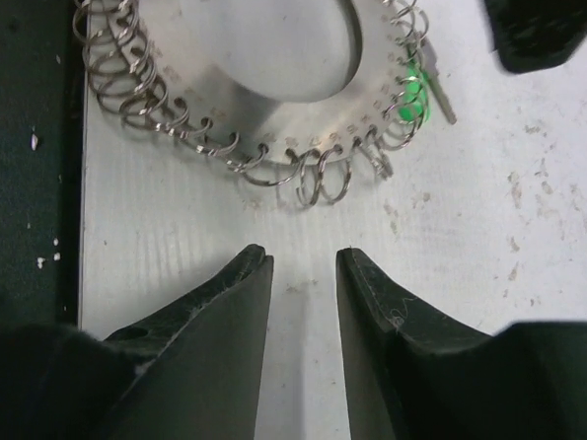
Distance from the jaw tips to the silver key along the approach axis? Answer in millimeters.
126 mm
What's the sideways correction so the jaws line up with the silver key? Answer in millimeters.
right 70 mm
